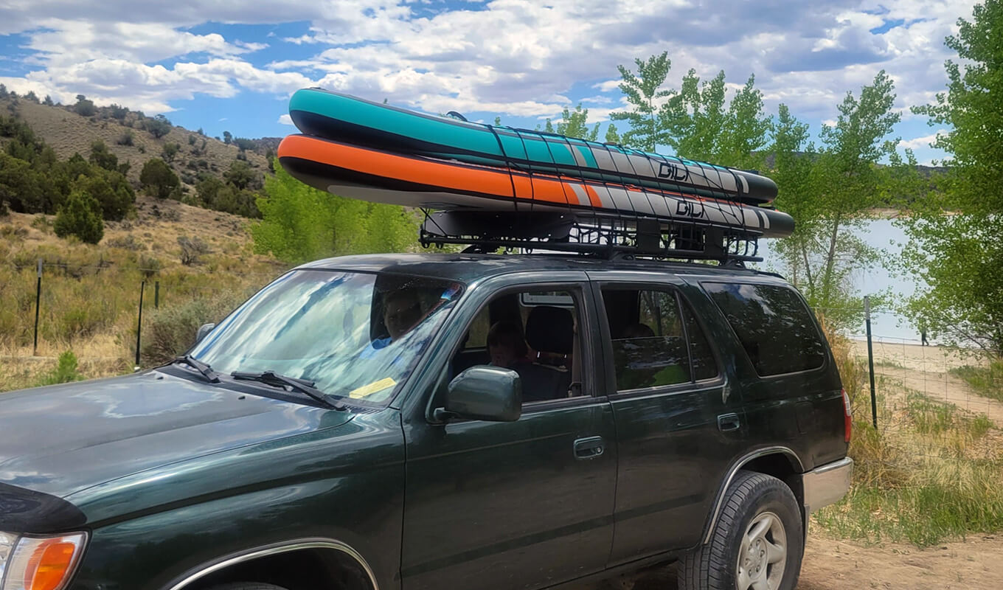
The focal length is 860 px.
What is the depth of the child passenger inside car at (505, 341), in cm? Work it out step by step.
Edges: (507, 320), (507, 368)
Real size ≈ 23.9 cm
Size in the image = 368 - 320 = 48 px
Depth = focal length × real size / size in the image = 860 × 23.9 / 48 = 428.2 cm
